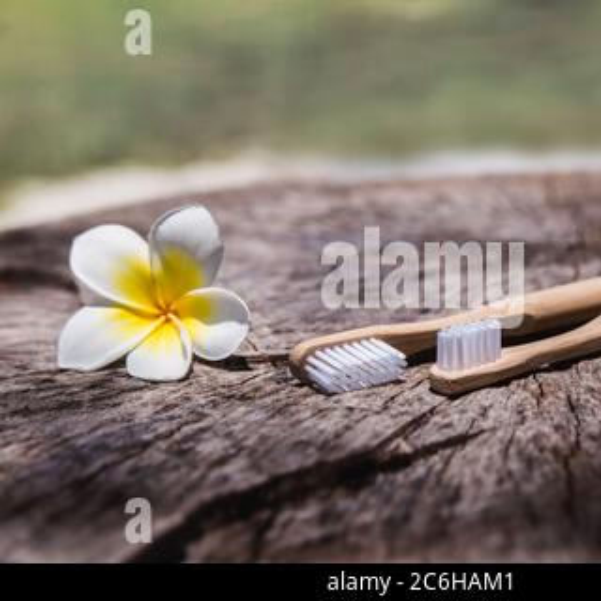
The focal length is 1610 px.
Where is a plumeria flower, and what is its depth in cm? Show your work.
Location: (153, 299)
Edges: (59, 339), (216, 273)
Apparent span = √((216 - 59)² + (339 - 273)²) = 170 px
Real span ≈ 5.5 cm
Distance from the camera = focal length × real span / apparent span = 1610 × 5.5 / 170 = 52.1 cm
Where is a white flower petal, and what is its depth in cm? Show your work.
Location: (100, 337)
Edges: (59, 352), (158, 320)
Apparent span = √((158 - 59)² + (352 - 320)²) = 104 px
Real span ≈ 3.3 cm
Distance from the camera = focal length × real span / apparent span = 1610 × 3.3 / 104 = 51.1 cm
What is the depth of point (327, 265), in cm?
60.6
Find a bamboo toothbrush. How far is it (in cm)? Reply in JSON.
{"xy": [530, 314], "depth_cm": 51.4}
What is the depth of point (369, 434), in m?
0.456
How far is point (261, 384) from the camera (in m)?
0.492
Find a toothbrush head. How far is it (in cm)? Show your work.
Location: (354, 365)
Edges: (305, 372), (404, 359)
Apparent span = √((404 - 305)² + (372 - 359)²) = 100 px
Real span ≈ 3.0 cm
Distance from the camera = focal length × real span / apparent span = 1610 × 3.0 / 100 = 48.3 cm
